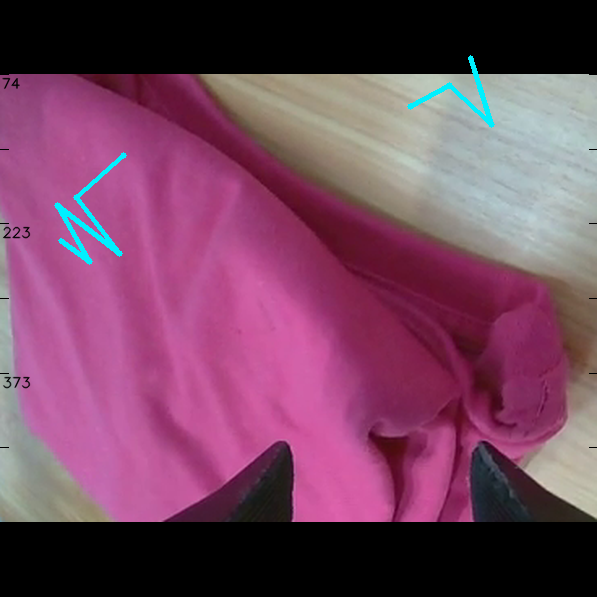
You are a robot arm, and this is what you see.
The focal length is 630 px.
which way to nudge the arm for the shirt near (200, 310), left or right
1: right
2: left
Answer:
2
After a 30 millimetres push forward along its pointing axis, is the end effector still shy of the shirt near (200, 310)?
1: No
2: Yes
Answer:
2
